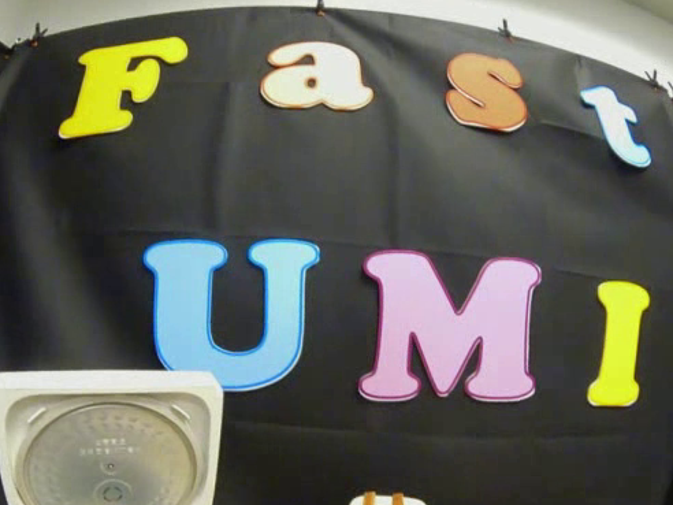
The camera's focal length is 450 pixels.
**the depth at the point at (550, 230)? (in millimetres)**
842 millimetres

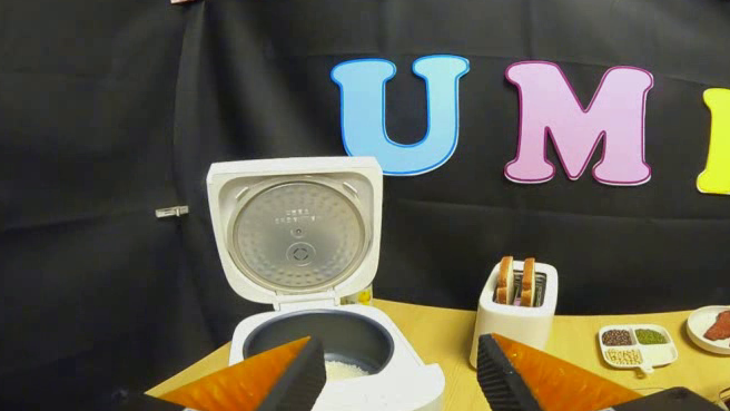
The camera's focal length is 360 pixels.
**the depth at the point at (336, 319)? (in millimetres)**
530 millimetres

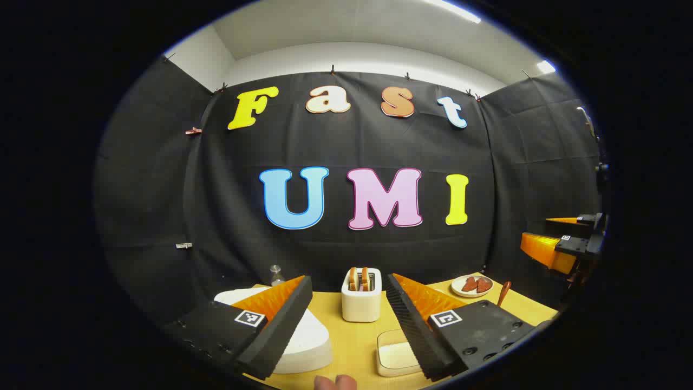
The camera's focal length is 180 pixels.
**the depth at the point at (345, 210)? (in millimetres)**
759 millimetres

